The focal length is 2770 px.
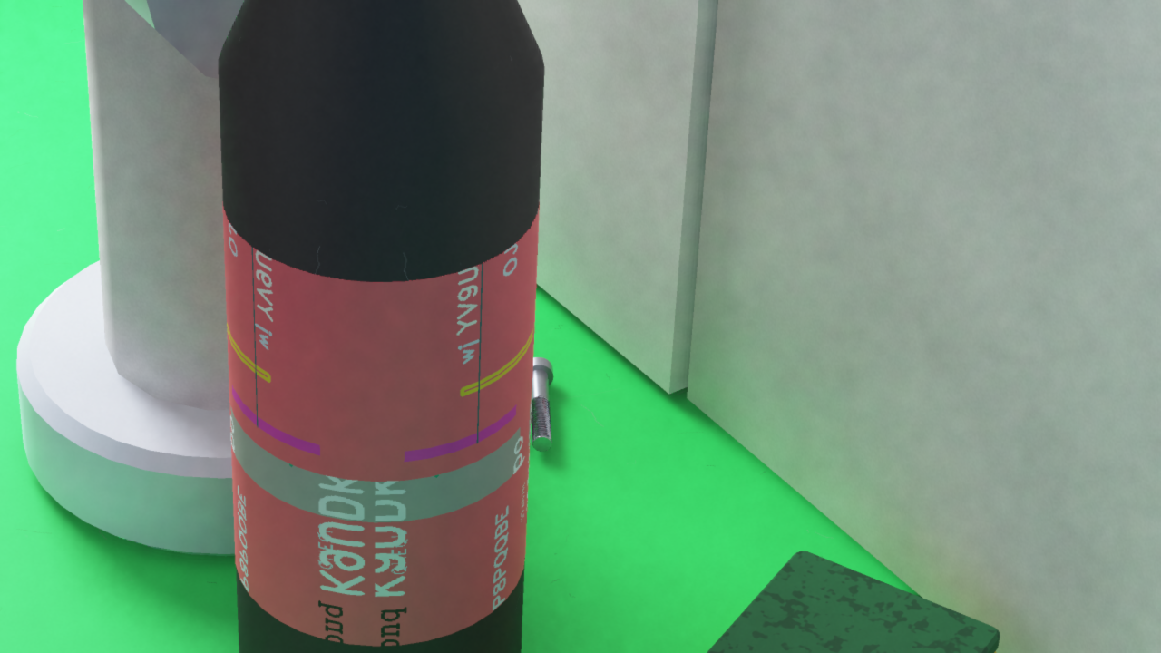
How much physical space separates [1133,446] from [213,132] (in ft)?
0.83

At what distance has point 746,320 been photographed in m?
0.82

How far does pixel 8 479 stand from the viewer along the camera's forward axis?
812 millimetres

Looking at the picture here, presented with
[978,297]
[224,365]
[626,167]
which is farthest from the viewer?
[626,167]

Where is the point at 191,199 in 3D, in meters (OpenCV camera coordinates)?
(-0.105, -0.034, 0.746)

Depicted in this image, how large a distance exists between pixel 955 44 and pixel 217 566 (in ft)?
0.84

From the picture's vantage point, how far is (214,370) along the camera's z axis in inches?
30.62

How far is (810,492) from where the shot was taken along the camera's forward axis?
2.676ft

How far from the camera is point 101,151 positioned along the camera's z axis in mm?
760

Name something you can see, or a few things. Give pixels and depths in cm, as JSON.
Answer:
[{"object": "bolt", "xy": [541, 404], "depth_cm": 84.2}]

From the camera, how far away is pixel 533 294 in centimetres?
67.6

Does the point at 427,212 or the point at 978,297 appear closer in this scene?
the point at 427,212

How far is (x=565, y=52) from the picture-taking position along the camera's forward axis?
844 mm

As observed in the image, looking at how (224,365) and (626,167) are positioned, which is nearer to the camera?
(224,365)

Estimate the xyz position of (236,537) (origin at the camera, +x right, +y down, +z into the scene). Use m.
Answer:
(-0.089, 0.054, 0.714)

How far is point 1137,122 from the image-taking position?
65.1 centimetres

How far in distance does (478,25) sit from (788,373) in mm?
219

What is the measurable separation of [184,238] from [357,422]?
0.12 metres
